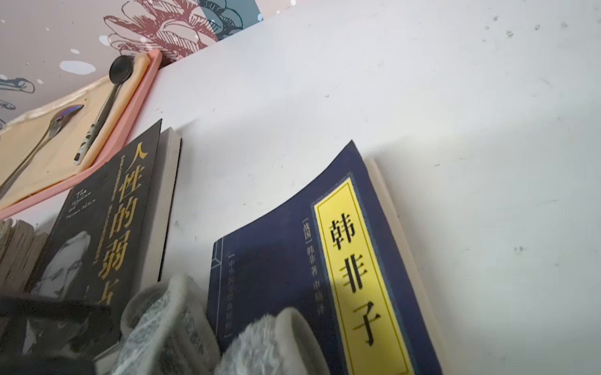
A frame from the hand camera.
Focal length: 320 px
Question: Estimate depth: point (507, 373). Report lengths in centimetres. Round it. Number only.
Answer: 12

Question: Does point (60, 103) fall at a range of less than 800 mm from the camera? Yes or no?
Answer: Yes

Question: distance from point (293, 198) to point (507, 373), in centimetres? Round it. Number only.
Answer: 12

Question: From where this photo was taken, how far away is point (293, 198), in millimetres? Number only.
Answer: 185

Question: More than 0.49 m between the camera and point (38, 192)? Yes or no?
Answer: No

